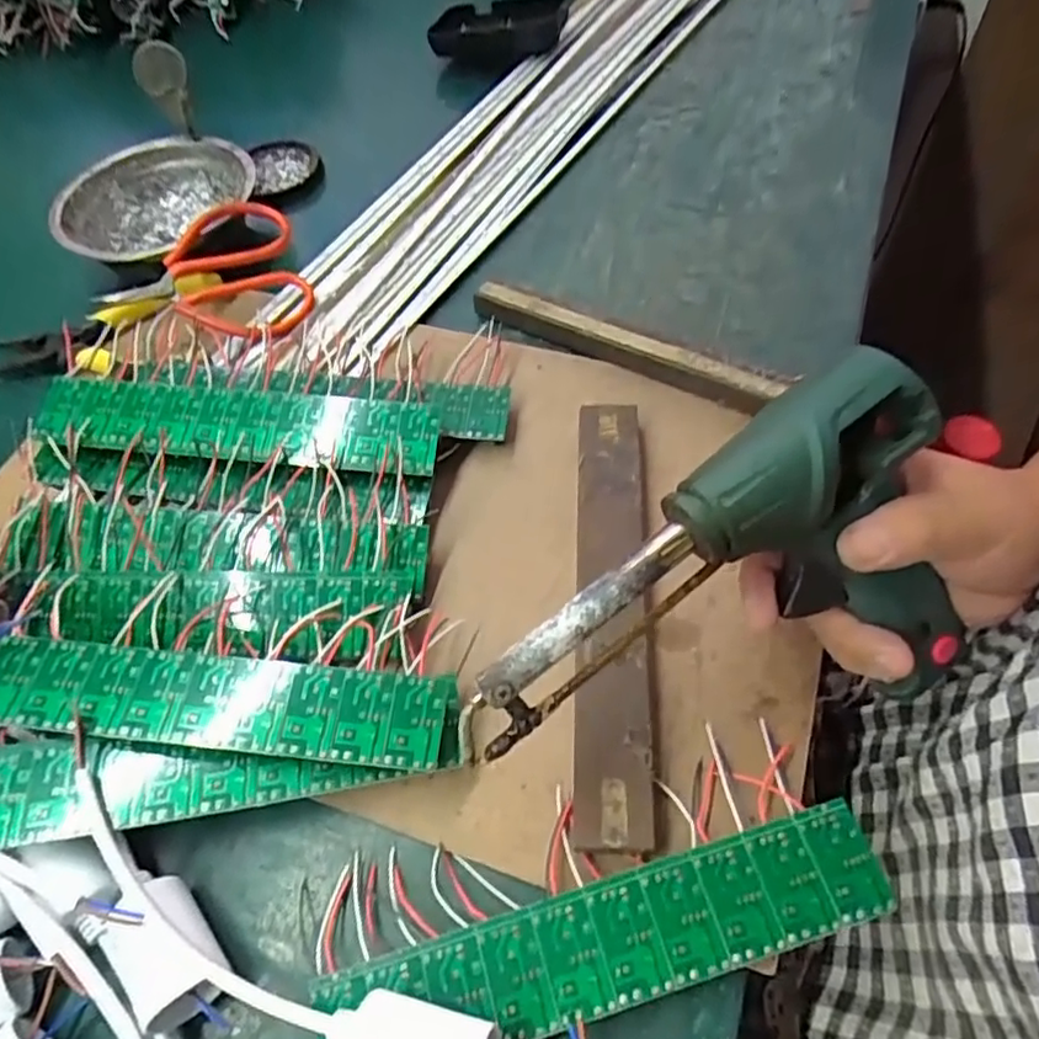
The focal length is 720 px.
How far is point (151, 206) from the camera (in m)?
0.458
